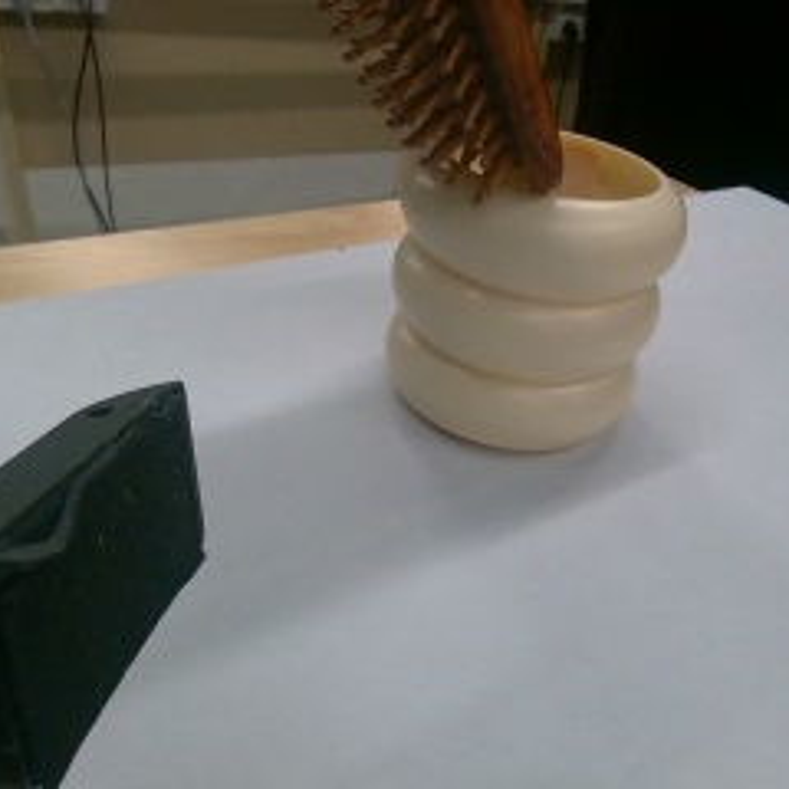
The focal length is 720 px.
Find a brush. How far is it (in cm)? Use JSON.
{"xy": [468, 73], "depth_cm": 18.3}
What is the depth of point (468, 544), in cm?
23.3
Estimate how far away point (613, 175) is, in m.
0.278
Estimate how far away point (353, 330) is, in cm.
32.9
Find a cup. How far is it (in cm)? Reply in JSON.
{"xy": [534, 297], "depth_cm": 23.4}
